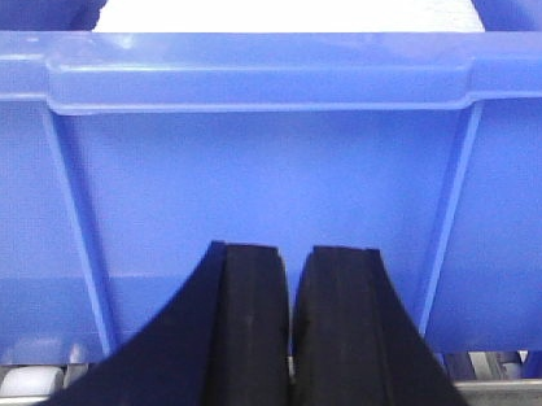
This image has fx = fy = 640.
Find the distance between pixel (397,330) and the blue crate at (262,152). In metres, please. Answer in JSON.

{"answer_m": 0.130}

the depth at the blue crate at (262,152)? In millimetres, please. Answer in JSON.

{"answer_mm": 218}

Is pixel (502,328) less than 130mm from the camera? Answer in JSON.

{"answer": false}

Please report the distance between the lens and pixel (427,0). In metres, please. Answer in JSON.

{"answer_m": 0.431}

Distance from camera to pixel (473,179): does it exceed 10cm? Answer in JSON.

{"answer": true}

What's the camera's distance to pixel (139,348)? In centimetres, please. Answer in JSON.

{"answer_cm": 8.5}

